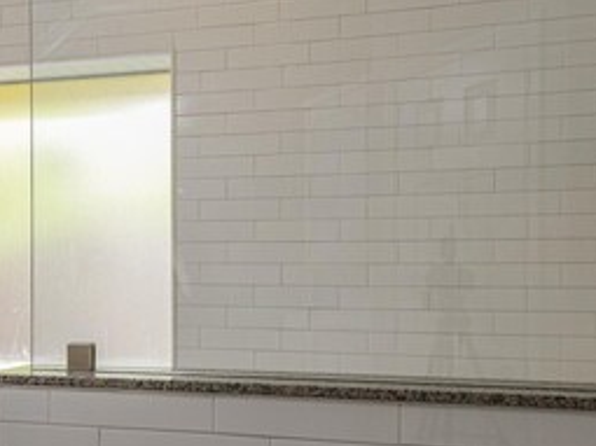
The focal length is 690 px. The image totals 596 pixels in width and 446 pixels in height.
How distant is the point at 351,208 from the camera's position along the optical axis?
178cm

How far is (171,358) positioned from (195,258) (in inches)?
20.8

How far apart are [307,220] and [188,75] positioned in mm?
676

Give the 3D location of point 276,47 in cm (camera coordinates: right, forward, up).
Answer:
(-6, 208, 50)

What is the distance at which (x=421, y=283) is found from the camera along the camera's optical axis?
5.19ft

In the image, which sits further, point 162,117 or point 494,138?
point 162,117

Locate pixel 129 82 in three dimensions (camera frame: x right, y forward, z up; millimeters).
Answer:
(-499, 2079, 406)

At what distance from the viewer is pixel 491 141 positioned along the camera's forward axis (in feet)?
5.59

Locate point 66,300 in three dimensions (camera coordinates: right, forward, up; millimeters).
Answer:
(-470, 1383, -159)

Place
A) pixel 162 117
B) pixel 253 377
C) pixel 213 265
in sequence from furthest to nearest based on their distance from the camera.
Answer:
pixel 162 117 → pixel 213 265 → pixel 253 377

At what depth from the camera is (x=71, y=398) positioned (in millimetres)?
1180

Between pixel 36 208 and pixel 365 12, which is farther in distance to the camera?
pixel 365 12

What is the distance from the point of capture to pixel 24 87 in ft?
9.41

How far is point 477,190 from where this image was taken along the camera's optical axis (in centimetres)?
165

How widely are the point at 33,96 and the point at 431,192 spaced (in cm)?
96

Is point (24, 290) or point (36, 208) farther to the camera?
point (24, 290)

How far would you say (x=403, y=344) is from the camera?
1.40m

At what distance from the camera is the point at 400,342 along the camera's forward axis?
1.42 m

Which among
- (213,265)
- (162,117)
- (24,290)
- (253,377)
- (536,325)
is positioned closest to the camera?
(253,377)

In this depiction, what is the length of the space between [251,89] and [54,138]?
2.16ft

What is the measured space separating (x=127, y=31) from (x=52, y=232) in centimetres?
88

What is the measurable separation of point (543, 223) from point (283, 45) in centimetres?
91

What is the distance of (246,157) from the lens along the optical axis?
79.1 inches
